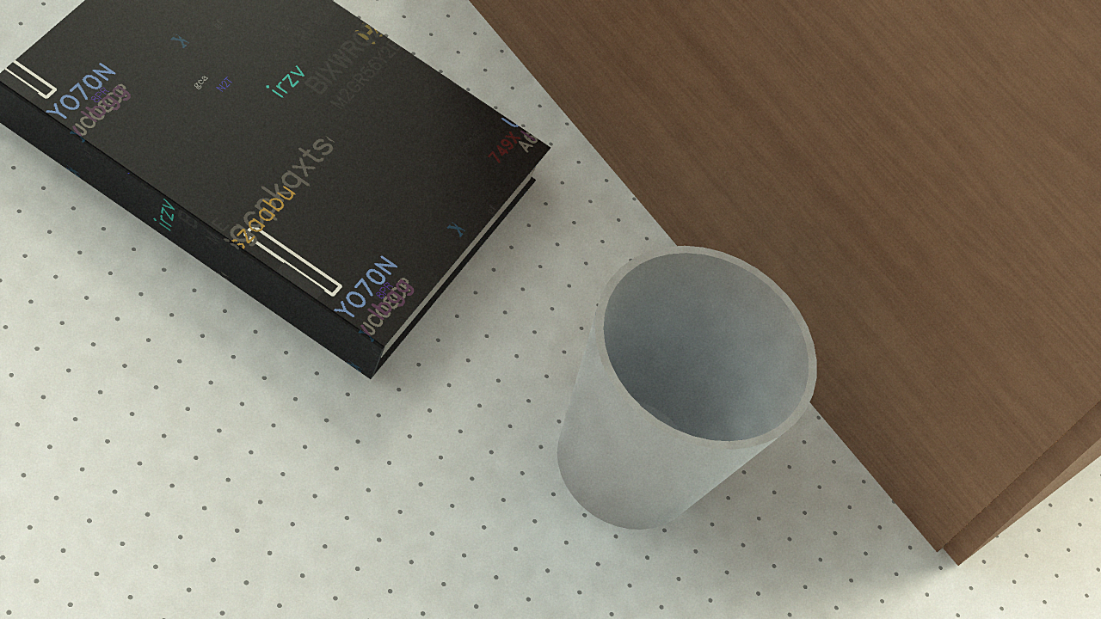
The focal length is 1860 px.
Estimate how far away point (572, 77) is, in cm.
76.5
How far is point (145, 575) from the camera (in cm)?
62.6
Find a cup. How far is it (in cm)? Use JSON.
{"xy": [687, 373], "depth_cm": 69.2}
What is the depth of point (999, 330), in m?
0.637
